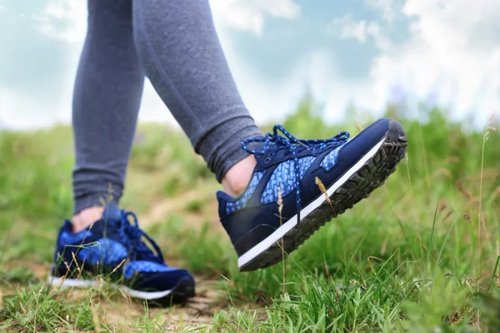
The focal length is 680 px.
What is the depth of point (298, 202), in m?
0.835
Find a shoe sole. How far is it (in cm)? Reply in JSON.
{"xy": [338, 201], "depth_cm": 82.5}
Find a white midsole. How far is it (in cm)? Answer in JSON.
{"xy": [306, 209], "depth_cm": 83.2}
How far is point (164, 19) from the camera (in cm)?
85.6
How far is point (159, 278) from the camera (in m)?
0.939
